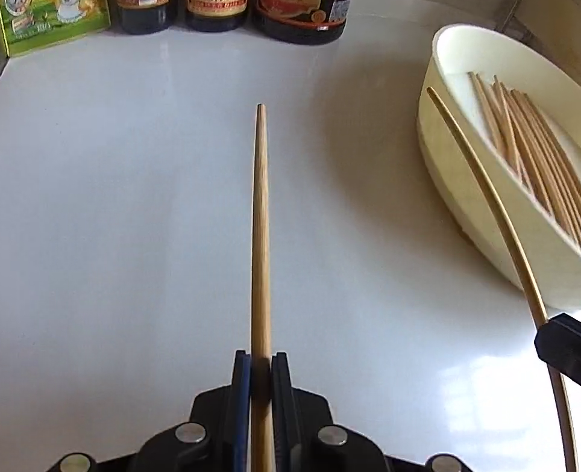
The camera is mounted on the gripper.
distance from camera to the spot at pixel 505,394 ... 20 cm
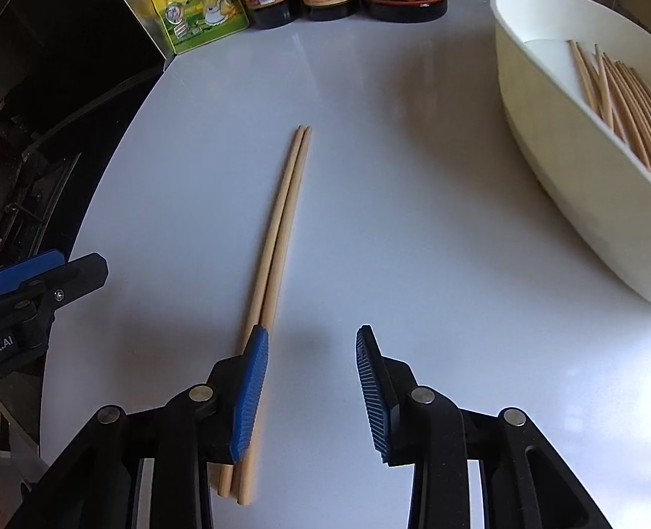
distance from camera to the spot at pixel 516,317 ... 13 cm
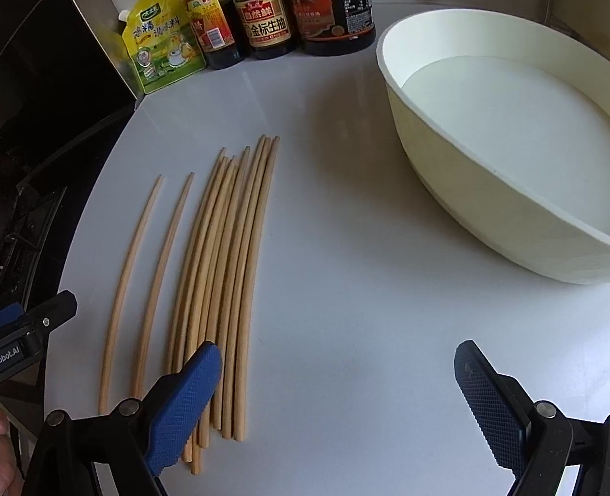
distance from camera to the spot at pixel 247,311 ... 19 cm
